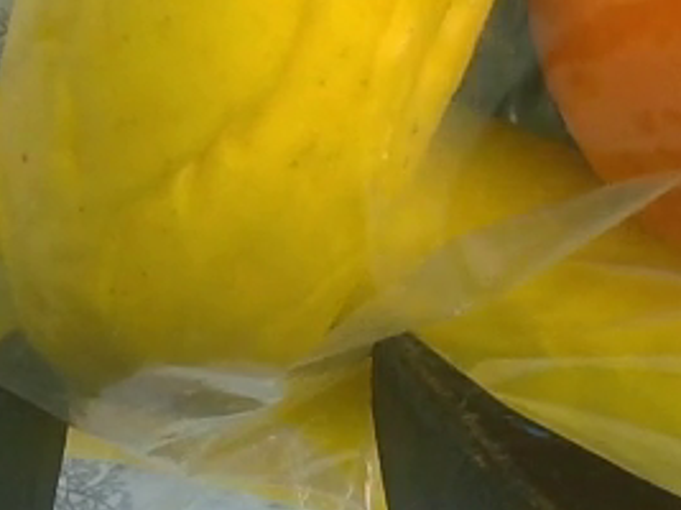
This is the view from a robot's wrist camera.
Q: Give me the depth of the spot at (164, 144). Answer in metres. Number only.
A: 0.114
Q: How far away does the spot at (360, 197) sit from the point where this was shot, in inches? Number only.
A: 4.8
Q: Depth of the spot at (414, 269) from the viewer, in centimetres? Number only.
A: 13.9
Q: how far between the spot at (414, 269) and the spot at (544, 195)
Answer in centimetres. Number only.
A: 2.1
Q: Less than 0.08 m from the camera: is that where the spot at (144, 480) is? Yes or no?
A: no
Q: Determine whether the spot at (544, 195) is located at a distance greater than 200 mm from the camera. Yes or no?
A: no
